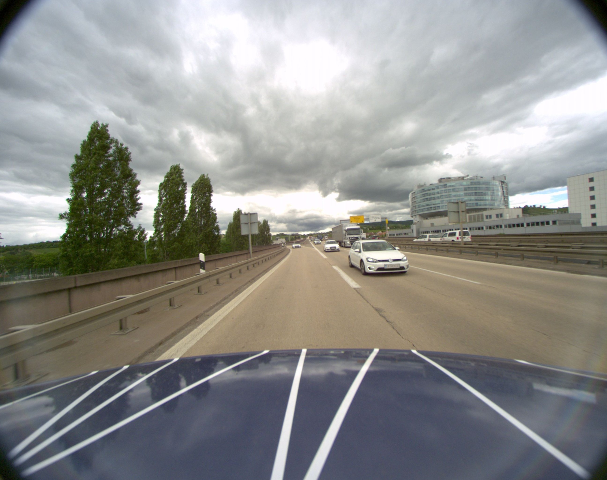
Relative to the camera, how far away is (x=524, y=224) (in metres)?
72.3

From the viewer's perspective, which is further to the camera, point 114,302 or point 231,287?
point 231,287

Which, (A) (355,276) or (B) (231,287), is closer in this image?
(B) (231,287)

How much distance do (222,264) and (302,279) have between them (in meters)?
4.24

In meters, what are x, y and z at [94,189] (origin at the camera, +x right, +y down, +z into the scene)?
(-15.31, -3.81, 15.55)

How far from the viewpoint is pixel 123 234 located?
16.7m

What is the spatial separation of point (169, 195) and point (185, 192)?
2867mm

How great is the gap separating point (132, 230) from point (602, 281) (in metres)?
26.0

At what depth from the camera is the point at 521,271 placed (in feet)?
27.9

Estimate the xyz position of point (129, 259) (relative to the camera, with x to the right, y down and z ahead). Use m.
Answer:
(-14.77, 1.40, 17.93)

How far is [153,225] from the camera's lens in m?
25.2

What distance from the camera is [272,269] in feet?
43.1

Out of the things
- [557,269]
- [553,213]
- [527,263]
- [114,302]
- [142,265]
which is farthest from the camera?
[553,213]

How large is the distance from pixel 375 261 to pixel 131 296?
858 cm

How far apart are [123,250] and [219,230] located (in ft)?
70.5

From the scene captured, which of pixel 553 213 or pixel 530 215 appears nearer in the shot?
pixel 553 213

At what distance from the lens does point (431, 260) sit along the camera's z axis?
1292 cm

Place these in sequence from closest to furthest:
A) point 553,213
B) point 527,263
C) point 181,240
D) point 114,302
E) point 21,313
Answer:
point 21,313 → point 114,302 → point 527,263 → point 181,240 → point 553,213

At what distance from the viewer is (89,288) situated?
13.2 ft

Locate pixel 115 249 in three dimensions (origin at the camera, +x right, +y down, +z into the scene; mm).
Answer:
(-13761, 499, 15530)

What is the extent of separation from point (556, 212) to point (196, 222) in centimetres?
9999

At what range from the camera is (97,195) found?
15836 millimetres

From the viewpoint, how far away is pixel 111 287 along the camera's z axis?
4598 millimetres
